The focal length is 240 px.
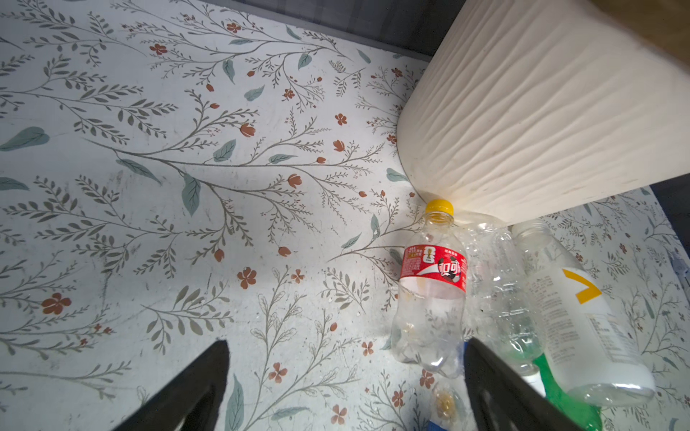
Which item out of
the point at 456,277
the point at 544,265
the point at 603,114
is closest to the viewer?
the point at 603,114

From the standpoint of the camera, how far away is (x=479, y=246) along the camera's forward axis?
0.252m

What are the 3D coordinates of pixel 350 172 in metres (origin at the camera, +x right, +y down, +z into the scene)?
(0.006, -0.048, 0.293)

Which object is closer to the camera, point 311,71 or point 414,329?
point 414,329

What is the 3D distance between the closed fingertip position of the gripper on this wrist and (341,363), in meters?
0.147

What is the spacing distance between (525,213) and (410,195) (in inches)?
4.82

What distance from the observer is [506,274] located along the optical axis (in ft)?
0.787

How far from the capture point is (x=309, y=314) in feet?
0.741

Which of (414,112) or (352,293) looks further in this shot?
(414,112)

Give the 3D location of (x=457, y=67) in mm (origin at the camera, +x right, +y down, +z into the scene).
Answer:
(101, -125, 219)

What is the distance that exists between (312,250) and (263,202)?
0.068 meters

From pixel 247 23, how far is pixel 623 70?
375 mm

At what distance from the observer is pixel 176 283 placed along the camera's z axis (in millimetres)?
201

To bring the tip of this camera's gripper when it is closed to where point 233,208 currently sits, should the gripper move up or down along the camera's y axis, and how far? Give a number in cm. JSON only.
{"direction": "up", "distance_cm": 5.7}

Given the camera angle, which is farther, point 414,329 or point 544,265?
point 544,265

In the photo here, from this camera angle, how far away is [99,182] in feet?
0.680

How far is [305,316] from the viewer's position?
223 millimetres

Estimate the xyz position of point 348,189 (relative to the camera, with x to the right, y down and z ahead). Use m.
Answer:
(0.004, -0.028, 0.284)

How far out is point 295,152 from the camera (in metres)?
0.278

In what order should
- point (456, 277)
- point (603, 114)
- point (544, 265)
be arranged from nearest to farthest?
point (603, 114) → point (456, 277) → point (544, 265)

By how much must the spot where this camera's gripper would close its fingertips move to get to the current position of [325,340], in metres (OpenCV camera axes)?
(-0.017, 0.057, 0.128)

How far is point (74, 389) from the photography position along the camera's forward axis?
16.3 centimetres

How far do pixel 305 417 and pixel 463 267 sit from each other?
0.598ft

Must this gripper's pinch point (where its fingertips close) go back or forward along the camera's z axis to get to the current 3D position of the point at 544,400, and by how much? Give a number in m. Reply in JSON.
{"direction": "back", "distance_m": 0.029}

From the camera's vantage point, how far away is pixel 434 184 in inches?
11.19

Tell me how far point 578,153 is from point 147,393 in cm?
35.1

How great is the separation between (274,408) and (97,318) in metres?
0.146
